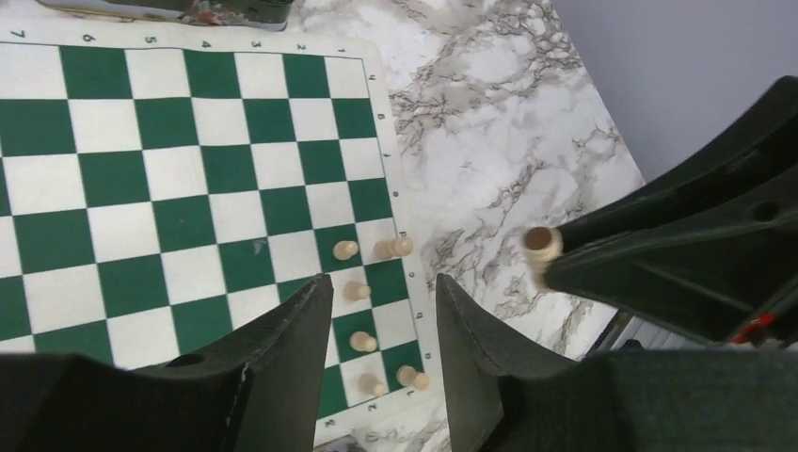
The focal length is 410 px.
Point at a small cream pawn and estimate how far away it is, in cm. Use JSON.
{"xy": [414, 379], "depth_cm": 35.0}
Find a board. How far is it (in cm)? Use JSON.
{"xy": [200, 155], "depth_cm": 30.1}
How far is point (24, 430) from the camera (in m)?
0.032
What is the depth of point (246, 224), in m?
0.311
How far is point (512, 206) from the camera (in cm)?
43.9
